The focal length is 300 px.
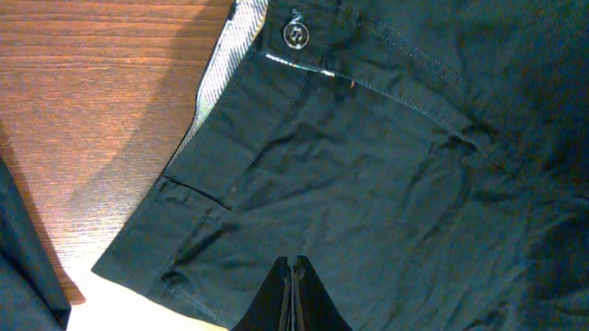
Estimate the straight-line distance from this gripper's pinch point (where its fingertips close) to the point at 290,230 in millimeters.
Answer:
133

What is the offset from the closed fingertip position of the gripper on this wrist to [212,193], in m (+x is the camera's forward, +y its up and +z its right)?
(0.105, 0.015, -0.055)

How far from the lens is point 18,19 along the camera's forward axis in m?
0.177

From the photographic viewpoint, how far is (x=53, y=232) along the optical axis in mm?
219

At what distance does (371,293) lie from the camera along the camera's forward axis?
252mm

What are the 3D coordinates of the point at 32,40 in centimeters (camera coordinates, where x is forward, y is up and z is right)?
(18.1, 7.6, -16.1)

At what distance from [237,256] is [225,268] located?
0.014 m

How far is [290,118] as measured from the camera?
0.191 m

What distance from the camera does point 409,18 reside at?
0.632 ft

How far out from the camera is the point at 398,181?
0.225 meters

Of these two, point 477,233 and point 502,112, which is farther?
point 477,233

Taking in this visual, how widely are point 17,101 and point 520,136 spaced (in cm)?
35.4

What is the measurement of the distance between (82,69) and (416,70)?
0.707 feet

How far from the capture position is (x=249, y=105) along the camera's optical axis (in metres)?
0.182

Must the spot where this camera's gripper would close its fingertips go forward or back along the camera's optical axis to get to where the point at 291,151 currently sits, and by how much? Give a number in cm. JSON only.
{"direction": "forward", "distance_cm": 10.7}

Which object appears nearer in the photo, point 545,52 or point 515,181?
point 545,52

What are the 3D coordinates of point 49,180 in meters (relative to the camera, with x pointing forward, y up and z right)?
(0.207, -0.010, -0.173)

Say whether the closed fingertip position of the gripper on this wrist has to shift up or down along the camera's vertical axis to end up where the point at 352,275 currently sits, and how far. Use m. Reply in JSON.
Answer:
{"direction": "down", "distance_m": 0.056}

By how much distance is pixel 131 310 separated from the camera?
247 millimetres

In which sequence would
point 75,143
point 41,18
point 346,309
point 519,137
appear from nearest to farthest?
point 41,18, point 75,143, point 519,137, point 346,309

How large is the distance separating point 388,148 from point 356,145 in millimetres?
24

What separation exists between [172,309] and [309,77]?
204mm

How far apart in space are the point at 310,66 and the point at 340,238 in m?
0.132

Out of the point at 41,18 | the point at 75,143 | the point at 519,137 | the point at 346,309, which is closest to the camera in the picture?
the point at 41,18

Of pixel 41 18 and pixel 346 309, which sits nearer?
pixel 41 18

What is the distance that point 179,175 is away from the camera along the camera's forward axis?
19.1 cm

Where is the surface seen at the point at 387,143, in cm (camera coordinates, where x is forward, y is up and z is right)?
(21.2, 1.6, 6.5)
